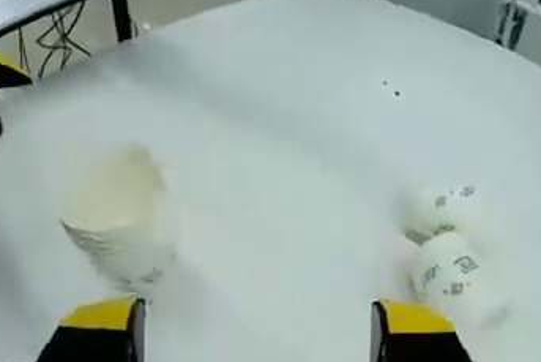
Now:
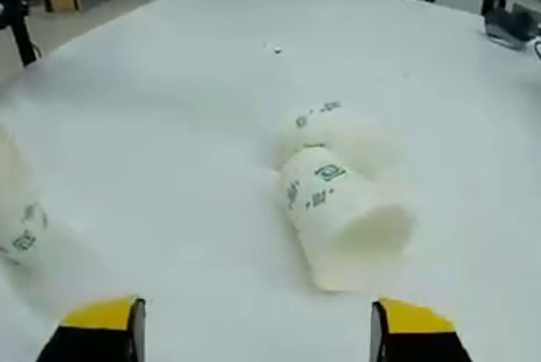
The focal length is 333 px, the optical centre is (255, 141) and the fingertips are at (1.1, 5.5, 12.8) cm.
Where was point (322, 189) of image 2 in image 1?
[460, 280]
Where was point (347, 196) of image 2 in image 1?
[478, 291]
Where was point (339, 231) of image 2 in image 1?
[468, 321]
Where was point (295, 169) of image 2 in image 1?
[435, 252]
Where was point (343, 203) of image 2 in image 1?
[475, 297]
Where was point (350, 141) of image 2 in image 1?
[474, 227]
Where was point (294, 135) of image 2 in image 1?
[431, 211]
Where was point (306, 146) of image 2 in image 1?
[442, 227]
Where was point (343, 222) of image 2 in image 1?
[472, 313]
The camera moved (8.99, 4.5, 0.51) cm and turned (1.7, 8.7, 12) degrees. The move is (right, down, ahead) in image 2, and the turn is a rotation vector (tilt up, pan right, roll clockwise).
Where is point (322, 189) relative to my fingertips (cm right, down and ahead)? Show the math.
Same point in image 1: (460, 280)
Lens distortion: too large to triangulate
Estimated depth ≈ 20.0 cm
Right of the camera = (x - centre x) × depth / focal length = (322 - 255) × 20.0 / 333 = 4.0 cm
Down from the camera = (y - centre y) × depth / focal length = (189 - 141) × 20.0 / 333 = 2.9 cm
Offset = (right, down, depth) - fingertips = (4.0, 2.9, 20.0) - (1.1, 5.5, 12.8) = (2.9, -2.6, 7.2) cm
If I closed now, would that point be between the fingertips? no
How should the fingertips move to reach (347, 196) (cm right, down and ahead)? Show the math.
Same point in image 1: (478, 291)
Lens distortion: too large to triangulate
Estimated depth ≈ 18.9 cm
Right of the camera ≈ 5.4 cm
Down from the camera ≈ 3.3 cm
Offset = (right, down, depth) - fingertips = (5.4, 3.3, 18.9) - (1.1, 5.5, 12.8) = (4.3, -2.2, 6.1) cm
If I closed now, would that point be between the fingertips? no
